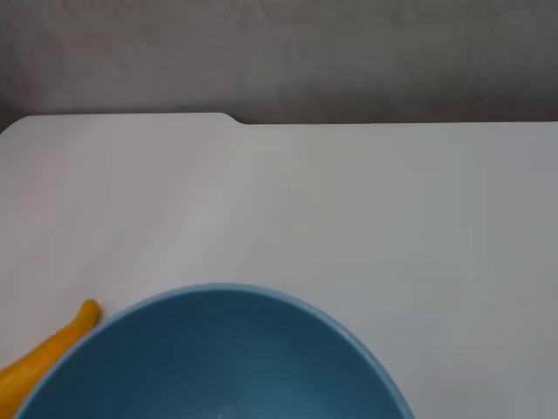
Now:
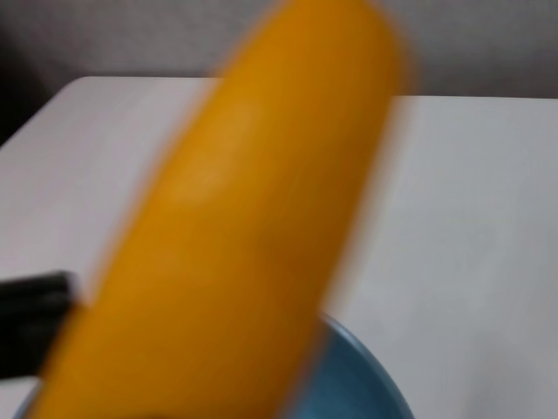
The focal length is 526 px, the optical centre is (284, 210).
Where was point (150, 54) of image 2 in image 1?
[89, 91]
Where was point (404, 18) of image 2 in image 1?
[304, 58]
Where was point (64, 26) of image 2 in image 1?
[8, 67]
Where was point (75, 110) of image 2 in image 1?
[17, 144]
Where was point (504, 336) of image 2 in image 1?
[367, 311]
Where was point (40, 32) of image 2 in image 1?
out of view
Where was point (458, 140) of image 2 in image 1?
[348, 159]
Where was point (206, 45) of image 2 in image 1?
[139, 83]
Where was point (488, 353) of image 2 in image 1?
[354, 325]
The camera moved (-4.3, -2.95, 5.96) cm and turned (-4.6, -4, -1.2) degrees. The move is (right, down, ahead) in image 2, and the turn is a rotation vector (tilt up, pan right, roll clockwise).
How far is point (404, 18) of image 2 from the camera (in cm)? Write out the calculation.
In image 1: (304, 58)
Lens distortion: small
Without the rotation = (304, 58) rotated by (4.6, 4, 1.2) degrees = (346, 11)
Disparity in x = 346 - 404 = -58 px
Pixels from centre = 346 - 284 = 62 px
Depth = (focal length * move right - pixels from centre * move ahead) / disparity = (526 * (-4.3) - 62 * 5.96) / (-58) = (-2261.8 - 369.52) / (-58) = -2631.32 / (-58) = 45.4 cm
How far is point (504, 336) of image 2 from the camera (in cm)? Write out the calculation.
In image 1: (367, 311)
Lens distortion: small
Without the rotation = (367, 311) rotated by (4.6, 4, 1.2) degrees = (402, 271)
Disparity in x = 402 - 504 = -102 px
Pixels from centre = 402 - 284 = 118 px
Depth = (focal length * move right - pixels from centre * move ahead) / disparity = (526 * (-4.3) - 118 * 5.96) / (-102) = (-2261.8 - 703.28) / (-102) = -2965.08 / (-102) = 29.1 cm
